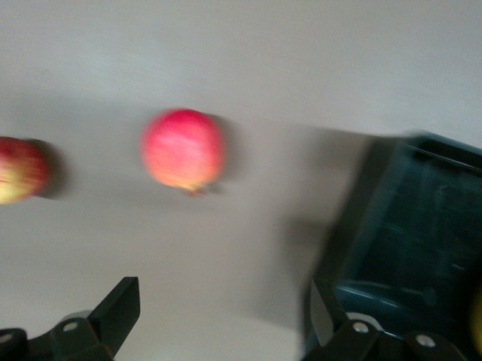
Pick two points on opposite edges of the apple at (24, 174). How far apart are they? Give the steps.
Real span ≈ 6.3 cm
Edge pixels: (24, 141), (24, 198)
Apparent span = 198 − 141 = 57 px
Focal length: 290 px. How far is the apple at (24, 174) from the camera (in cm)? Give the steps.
Distance = focal length × real span / apparent span = 290 × 6.3 / 57 = 32.1 cm
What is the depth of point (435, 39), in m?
0.278
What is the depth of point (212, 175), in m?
0.281
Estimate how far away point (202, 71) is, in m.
0.306
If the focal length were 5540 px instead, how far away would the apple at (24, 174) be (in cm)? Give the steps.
Distance = focal length × real span / apparent span = 5540 × 6.3 / 57 = 612.3 cm
